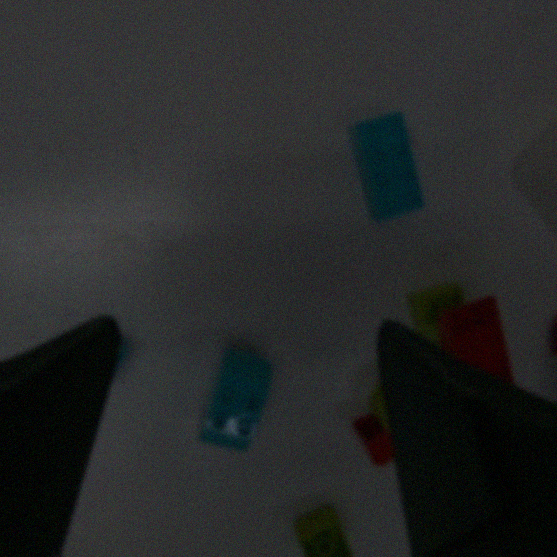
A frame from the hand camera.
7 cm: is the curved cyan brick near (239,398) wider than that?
Nope.

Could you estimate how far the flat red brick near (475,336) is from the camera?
It's 27.4 cm away.

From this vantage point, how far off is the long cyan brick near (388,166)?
It's 29.2 cm away.

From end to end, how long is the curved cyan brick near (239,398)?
It's 6.1 cm long.

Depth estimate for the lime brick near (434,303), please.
The camera is 30.6 cm from the lime brick near (434,303).

